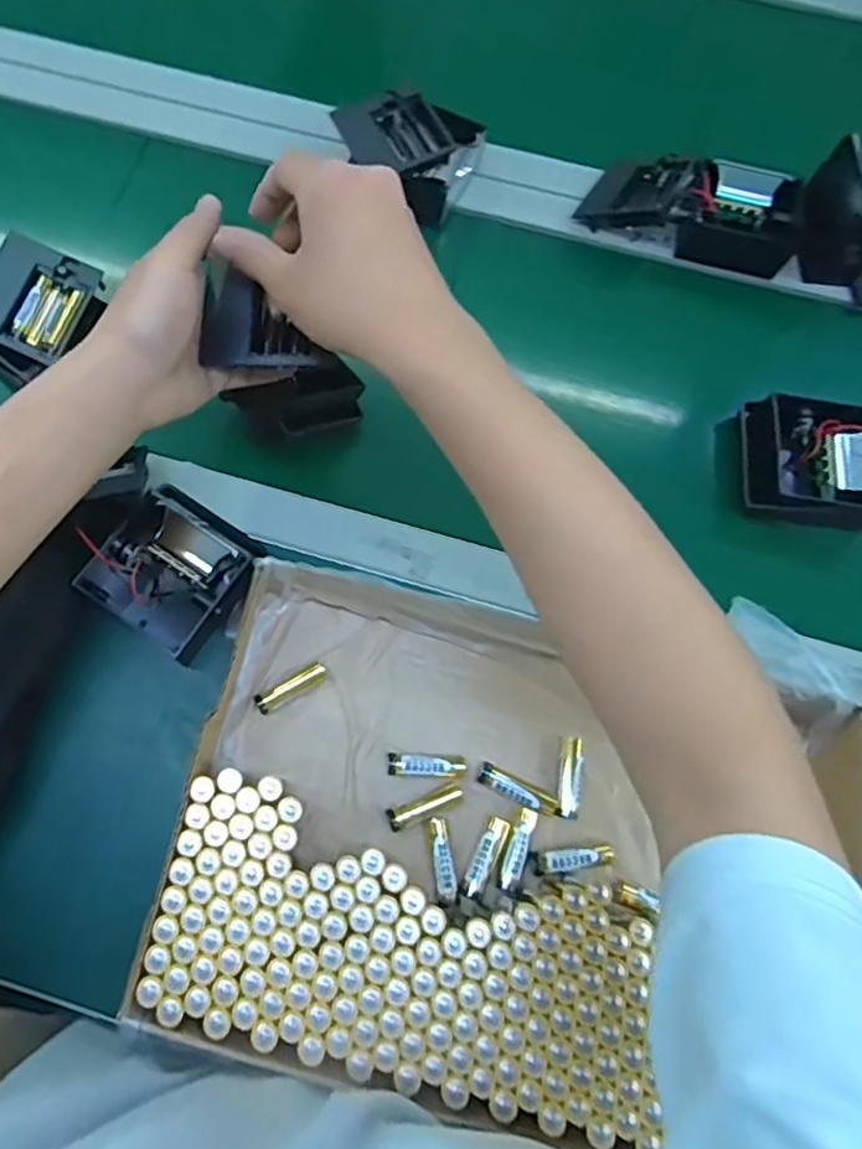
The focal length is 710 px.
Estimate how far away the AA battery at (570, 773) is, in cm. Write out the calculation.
Edge pixels: (572, 736), (566, 819)
Physical size ≈ 5.2 cm
Size in the image = √((572 - 566)² + (819 - 736)²) = 83 px
Depth = focal length × physical size / size in the image = 710 × 5.2 / 83 = 44.5 cm
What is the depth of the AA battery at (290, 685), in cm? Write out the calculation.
Edge pixels: (255, 708), (326, 667)
Physical size ≈ 5.2 cm
Size in the image = √((326 - 255)² + (708 - 667)²) = 82 px
Depth = focal length × physical size / size in the image = 710 × 5.2 / 82 = 45.0 cm
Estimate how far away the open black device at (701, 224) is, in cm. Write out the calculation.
Edge pixels: (581, 201), (794, 251)
Physical size ≈ 18.6 cm
Size in the image = √((794 - 581)² + (251 - 201)²) = 219 px
Depth = focal length × physical size / size in the image = 710 × 18.6 / 219 = 60.3 cm
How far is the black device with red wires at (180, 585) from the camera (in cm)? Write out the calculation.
Edge pixels: (109, 533), (229, 618)
Physical size ≈ 9.8 cm
Size in the image = √((229 - 109)² + (618 - 533)²) = 147 px
Depth = focal length × physical size / size in the image = 710 × 9.8 / 147 = 47.3 cm
